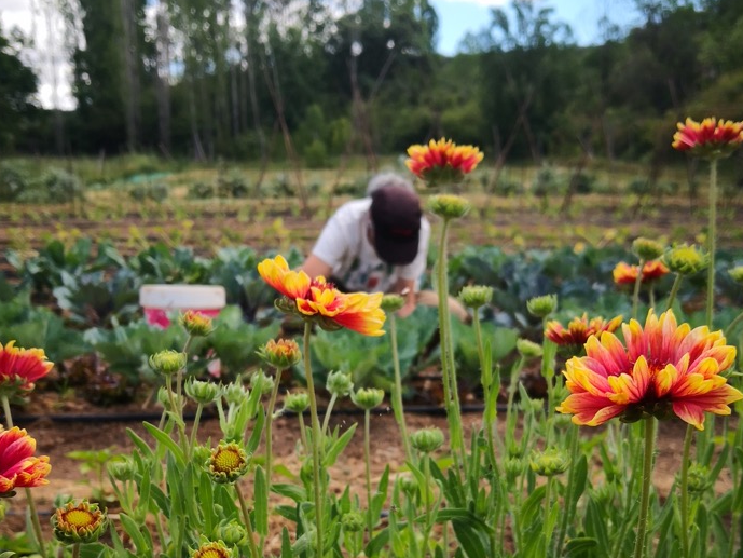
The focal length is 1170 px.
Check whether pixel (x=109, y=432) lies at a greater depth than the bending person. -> no
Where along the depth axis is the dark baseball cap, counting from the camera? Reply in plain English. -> Estimated at 3.74 m.
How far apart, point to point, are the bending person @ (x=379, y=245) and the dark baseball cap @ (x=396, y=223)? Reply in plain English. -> I get 0.12 m.
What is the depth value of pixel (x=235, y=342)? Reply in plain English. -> Pixel (x=235, y=342) sits about 3.43 m away.
